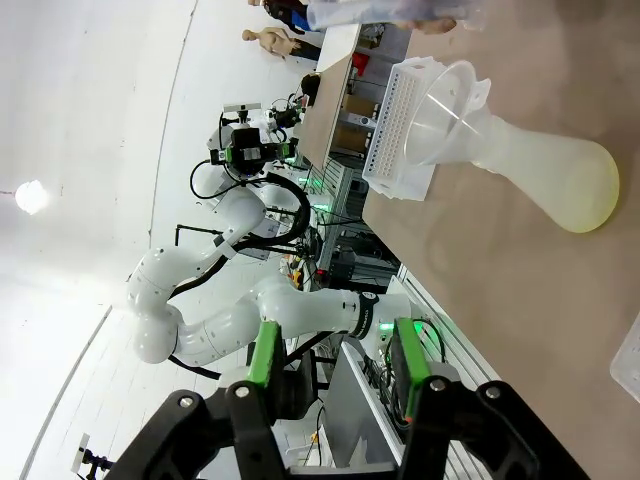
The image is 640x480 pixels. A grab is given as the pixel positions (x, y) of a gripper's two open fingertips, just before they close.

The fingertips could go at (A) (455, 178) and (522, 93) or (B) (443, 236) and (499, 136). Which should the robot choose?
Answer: A

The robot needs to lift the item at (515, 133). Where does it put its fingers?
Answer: [[451, 183], [493, 81]]

